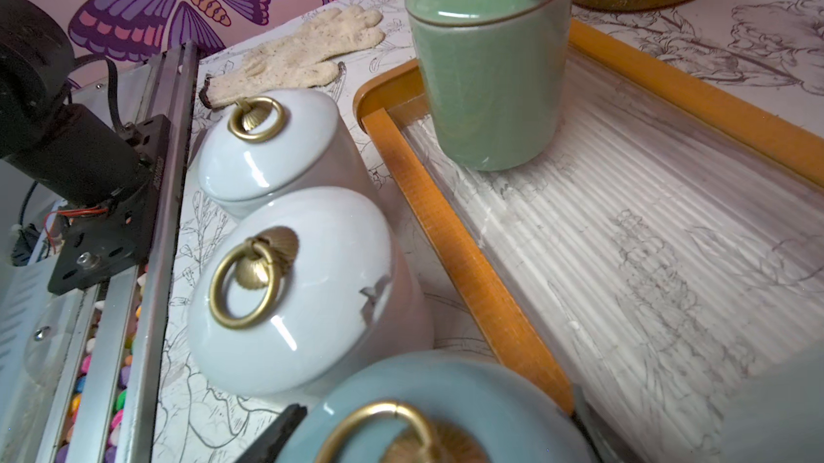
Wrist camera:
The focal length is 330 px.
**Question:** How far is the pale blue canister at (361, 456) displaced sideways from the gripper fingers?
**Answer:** Left: 0.014 metres.

